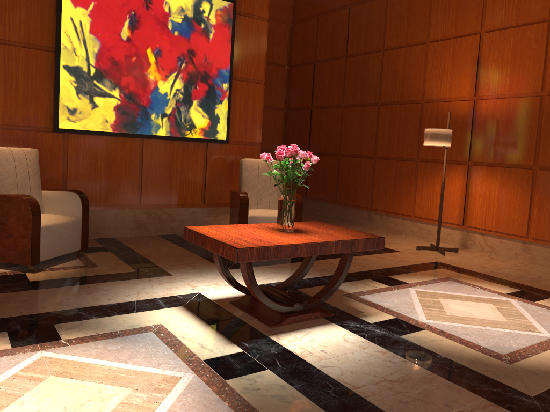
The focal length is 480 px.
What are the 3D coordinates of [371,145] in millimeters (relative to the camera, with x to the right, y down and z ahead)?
(1477, -630, 7250)

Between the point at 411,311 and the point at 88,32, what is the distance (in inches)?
160

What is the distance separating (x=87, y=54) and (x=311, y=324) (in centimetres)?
363

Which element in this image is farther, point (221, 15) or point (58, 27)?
point (221, 15)

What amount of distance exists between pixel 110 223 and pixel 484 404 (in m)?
4.23

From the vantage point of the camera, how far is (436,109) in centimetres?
629

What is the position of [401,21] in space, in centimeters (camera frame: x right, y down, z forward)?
(181, -237, 680)

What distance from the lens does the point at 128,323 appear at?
9.31ft

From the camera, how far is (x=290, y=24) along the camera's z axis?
8.99 m

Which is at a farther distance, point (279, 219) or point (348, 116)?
point (348, 116)

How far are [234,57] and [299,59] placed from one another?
309 centimetres

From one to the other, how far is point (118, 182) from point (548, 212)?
15.4 feet

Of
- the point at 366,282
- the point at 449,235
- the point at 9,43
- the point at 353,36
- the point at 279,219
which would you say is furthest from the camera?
the point at 353,36

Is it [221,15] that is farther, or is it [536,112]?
[221,15]

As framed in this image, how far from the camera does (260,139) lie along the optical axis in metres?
6.29

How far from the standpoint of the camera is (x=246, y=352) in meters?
2.53

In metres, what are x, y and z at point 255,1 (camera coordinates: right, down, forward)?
(-0.24, -2.35, 6.01)

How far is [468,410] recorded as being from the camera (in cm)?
208

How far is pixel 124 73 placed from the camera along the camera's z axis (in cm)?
511

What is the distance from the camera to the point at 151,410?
193 cm

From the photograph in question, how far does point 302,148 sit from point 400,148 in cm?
230

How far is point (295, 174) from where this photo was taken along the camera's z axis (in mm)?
3322

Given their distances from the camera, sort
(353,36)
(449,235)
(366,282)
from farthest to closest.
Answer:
1. (353,36)
2. (449,235)
3. (366,282)
